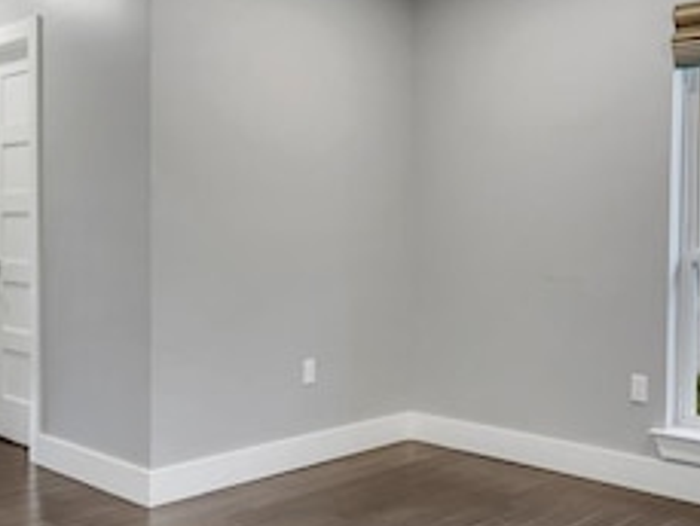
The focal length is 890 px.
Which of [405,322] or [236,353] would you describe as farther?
[405,322]

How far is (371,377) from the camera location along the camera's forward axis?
4855mm

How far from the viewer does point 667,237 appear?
4.02 m

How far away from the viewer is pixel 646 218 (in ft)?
13.4

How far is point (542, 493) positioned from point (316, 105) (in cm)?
218

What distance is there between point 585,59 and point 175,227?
2.11m

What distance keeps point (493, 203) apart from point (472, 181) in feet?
0.59

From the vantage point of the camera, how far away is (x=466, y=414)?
15.9 feet

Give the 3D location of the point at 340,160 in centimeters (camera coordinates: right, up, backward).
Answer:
(-5, 54, -464)

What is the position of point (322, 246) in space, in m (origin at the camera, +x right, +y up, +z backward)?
(-0.14, 0.09, -4.57)

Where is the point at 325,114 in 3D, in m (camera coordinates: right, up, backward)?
(-0.12, 0.77, -4.54)

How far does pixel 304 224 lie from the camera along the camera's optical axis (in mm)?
4471

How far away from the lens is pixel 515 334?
4.61 m

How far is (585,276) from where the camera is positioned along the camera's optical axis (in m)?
4.31

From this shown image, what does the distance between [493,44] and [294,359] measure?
1.94 m

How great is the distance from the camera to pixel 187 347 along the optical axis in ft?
13.1

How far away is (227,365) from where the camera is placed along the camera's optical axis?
415 centimetres

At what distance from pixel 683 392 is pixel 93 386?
2.74m

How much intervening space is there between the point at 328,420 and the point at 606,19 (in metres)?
2.43
